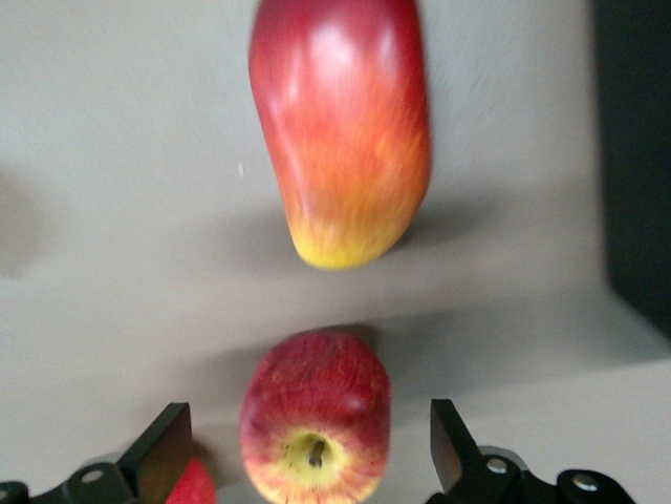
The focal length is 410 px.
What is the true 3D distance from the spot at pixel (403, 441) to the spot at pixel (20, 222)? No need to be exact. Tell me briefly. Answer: Approximately 234 mm.
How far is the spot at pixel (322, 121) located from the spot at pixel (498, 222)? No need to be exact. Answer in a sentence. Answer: My estimate is 102 mm.
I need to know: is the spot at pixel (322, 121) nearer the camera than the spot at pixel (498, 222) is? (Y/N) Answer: Y
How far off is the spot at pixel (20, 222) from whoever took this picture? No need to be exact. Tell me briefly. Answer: 206 mm from the camera.
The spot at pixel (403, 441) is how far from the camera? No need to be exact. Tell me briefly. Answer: About 227 mm from the camera.
